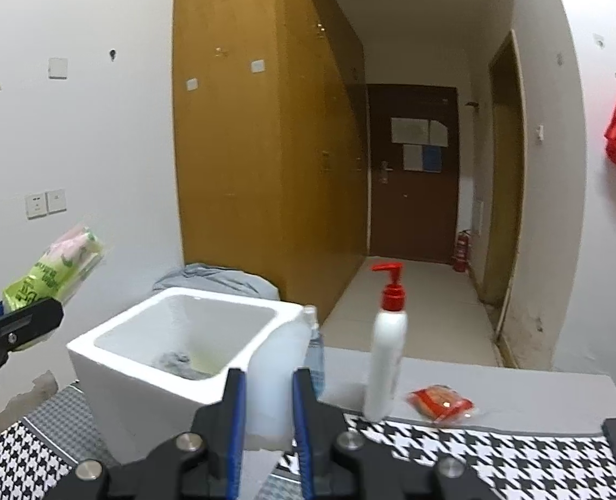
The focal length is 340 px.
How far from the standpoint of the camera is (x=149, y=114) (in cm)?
136.9

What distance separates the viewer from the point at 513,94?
6.729 feet

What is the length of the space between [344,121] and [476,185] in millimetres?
1654

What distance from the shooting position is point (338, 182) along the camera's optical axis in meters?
2.431

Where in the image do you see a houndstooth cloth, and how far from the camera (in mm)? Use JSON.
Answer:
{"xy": [485, 455], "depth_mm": 303}

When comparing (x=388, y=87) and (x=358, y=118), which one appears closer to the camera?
(x=358, y=118)

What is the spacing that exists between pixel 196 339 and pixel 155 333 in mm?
57

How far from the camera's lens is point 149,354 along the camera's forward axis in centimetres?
33.6

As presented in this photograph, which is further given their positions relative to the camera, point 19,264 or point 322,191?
point 322,191

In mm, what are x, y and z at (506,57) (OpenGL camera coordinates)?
(1417, 1379, -1733)

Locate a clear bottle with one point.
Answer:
(314,352)

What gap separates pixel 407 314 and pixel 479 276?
3.192 ft

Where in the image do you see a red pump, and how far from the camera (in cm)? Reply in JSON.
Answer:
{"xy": [387, 357], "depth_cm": 35.5}

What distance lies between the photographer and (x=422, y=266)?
364.2cm

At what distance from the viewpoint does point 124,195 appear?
1290mm

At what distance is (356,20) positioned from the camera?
9.020 feet

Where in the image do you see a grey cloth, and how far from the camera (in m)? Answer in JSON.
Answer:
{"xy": [175, 360], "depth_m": 0.353}

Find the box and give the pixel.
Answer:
(137, 357)

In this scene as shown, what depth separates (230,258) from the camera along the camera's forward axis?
1.629 metres

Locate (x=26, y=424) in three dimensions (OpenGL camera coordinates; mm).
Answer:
(-401, -241, -297)

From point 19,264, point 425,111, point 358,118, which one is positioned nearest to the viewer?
point 19,264

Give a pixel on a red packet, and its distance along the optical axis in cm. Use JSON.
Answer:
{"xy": [441, 403], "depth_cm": 37.6}

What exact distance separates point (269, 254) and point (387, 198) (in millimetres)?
2587
